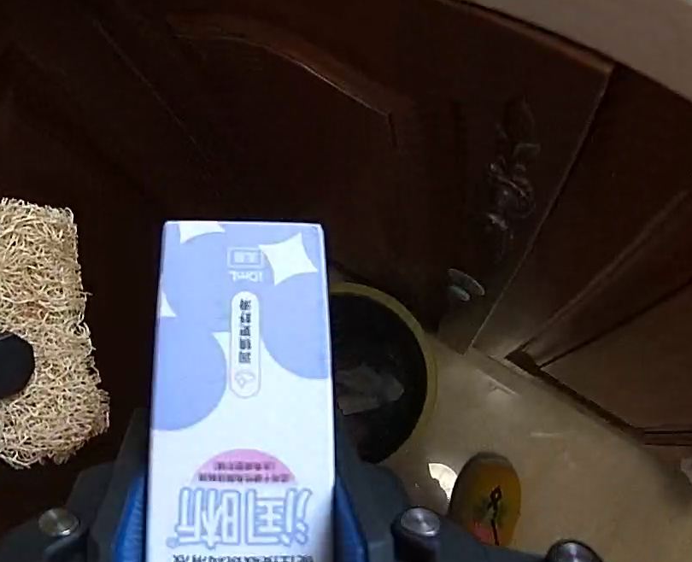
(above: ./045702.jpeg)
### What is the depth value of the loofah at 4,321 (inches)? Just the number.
5.6

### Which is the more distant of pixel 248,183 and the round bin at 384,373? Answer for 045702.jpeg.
round bin at 384,373

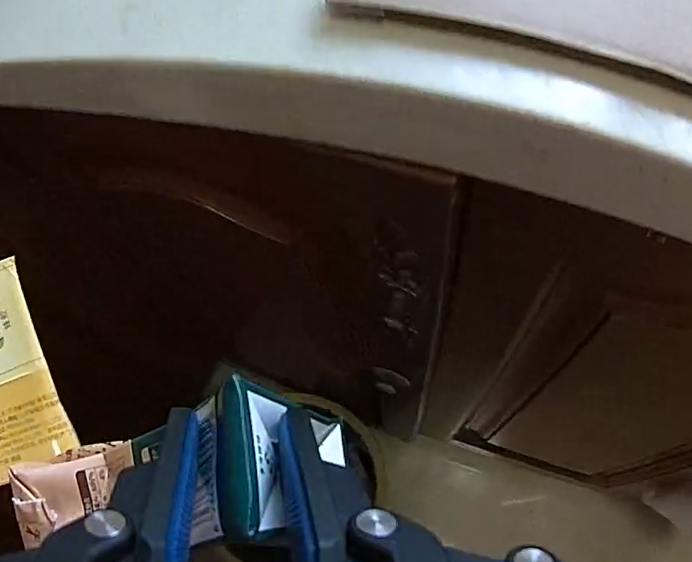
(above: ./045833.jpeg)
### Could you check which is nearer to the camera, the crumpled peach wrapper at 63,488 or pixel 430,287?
crumpled peach wrapper at 63,488

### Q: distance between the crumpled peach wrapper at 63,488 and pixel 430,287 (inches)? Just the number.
8.4

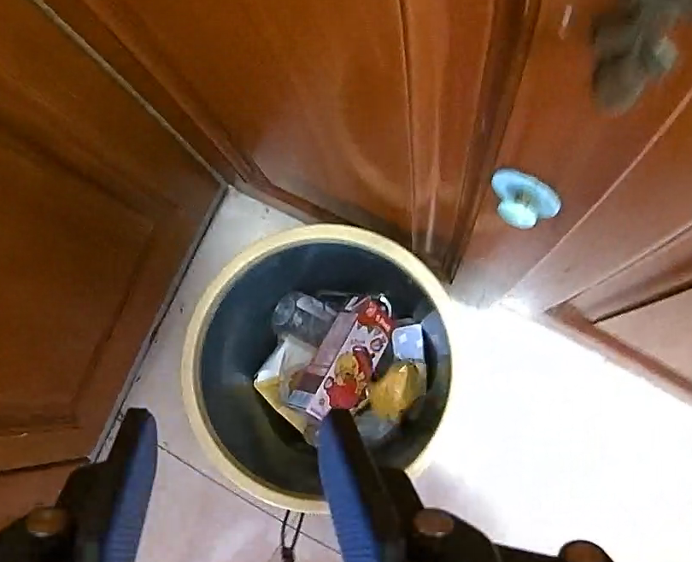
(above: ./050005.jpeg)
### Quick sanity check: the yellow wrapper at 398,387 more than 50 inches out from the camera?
no

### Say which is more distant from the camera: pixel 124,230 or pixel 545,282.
pixel 124,230

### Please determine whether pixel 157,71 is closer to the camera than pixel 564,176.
no

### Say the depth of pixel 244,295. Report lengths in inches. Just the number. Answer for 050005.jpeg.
19.0

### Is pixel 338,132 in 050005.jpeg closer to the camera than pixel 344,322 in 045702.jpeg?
yes

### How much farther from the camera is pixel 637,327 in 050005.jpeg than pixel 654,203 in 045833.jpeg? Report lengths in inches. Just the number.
10.2

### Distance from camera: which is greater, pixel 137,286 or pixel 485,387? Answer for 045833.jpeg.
pixel 137,286

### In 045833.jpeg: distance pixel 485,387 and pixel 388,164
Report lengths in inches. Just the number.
12.7

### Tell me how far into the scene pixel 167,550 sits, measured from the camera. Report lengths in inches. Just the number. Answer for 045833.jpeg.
2.8

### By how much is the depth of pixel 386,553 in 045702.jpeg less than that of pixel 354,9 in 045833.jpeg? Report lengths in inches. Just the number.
4.1

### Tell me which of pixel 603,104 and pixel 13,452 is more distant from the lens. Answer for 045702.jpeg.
pixel 603,104

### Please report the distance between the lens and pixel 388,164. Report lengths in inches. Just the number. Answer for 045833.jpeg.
8.0

